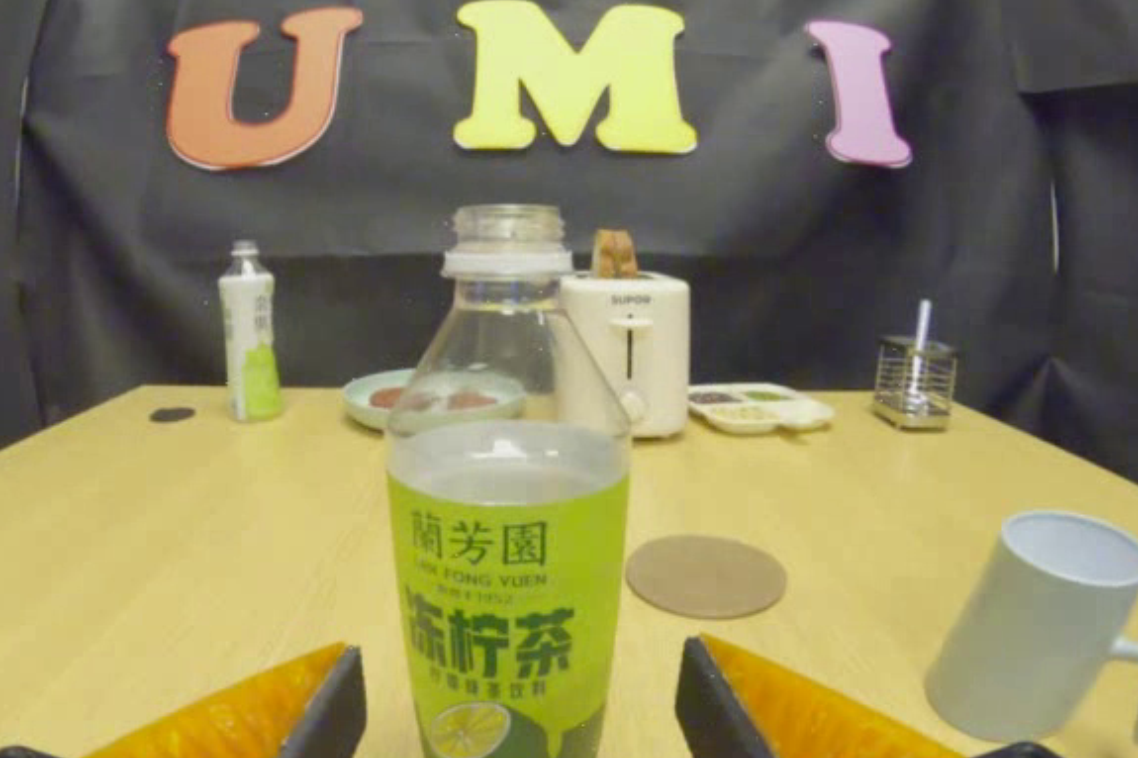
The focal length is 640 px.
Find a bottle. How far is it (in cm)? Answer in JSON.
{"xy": [507, 420], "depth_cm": 13.5}
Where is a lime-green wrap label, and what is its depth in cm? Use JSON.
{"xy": [507, 568], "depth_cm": 13.2}
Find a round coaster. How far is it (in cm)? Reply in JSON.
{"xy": [709, 578], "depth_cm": 31.9}
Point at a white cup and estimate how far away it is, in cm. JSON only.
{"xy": [1026, 598], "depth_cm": 16.2}
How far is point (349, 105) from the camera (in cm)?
76.9
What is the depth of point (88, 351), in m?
0.835
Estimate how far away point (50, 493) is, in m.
0.417
